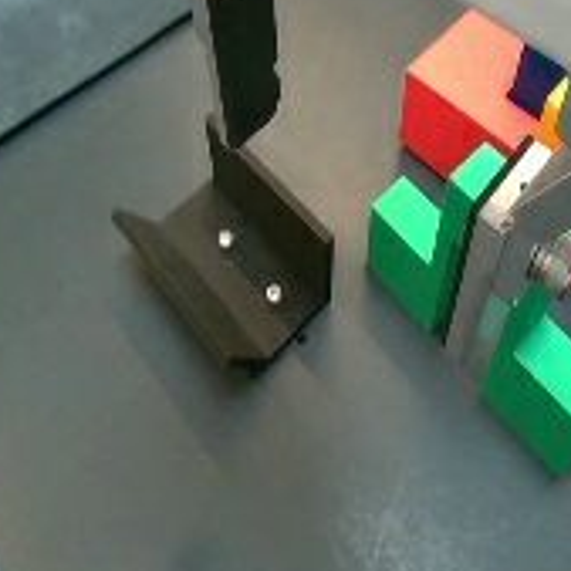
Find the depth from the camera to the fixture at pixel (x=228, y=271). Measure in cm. Maybe 36.4 cm.
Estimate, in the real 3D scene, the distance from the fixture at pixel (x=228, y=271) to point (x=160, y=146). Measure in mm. roughly 120 mm
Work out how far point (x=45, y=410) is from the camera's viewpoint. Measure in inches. Approximately 13.0 in.
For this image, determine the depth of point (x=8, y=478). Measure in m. 0.311 m from the camera.
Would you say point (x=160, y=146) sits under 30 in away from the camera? yes
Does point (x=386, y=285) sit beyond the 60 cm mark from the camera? no
